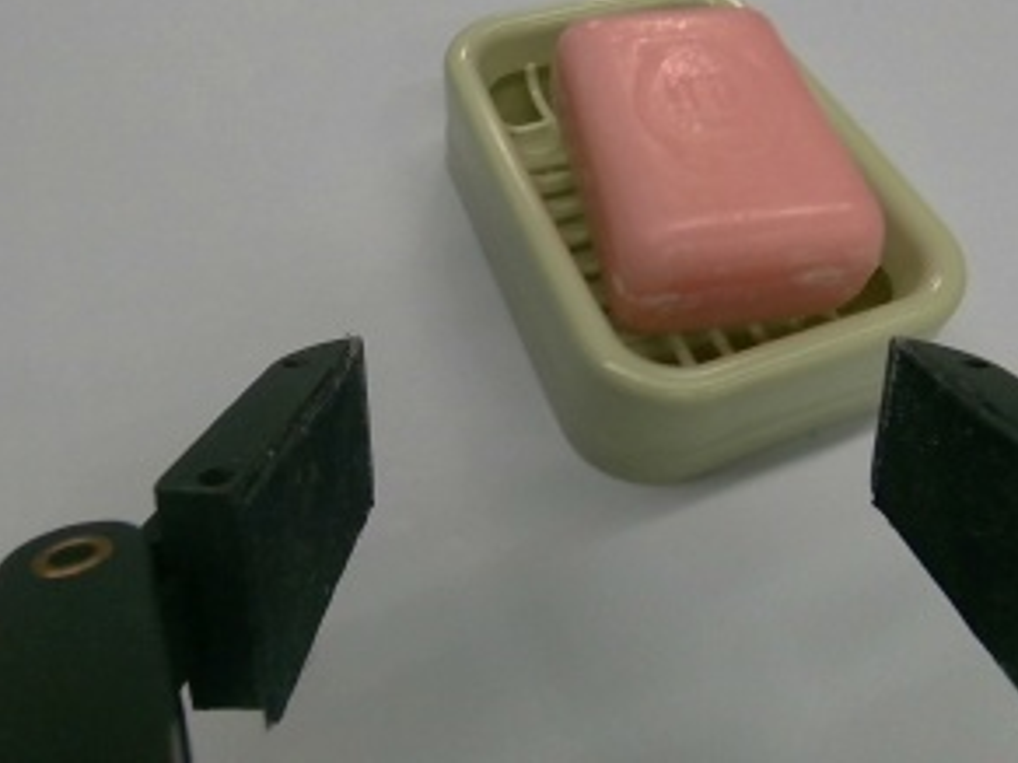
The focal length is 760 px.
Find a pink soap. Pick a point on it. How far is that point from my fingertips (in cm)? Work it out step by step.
Where the fingertips would meet: pixel (607, 393), depth ≈ 11.4 cm
Pink soap: pixel (711, 169), depth ≈ 14.6 cm
Forward = object depth - fingertip depth = 14.6 - 11.4 = 3.2 cm
Right of the fingertips ≈ 2.3 cm
Down from the fingertips ≈ -4.1 cm
Straight-line distance = √(forward² + right² + down²) = √(3.2² + 2.3² + (-4.1)²) = 5.7 cm
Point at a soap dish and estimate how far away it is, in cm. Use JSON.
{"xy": [711, 397], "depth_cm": 13.9}
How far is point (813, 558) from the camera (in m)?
0.152
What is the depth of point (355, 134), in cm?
21.9
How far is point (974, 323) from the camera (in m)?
0.186
